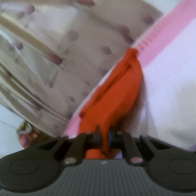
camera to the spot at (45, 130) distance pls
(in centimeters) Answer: Close to 118.9 cm.
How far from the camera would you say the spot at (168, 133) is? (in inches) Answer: About 4.9 in.
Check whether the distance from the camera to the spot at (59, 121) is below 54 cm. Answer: no
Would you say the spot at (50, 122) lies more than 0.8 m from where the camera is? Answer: yes
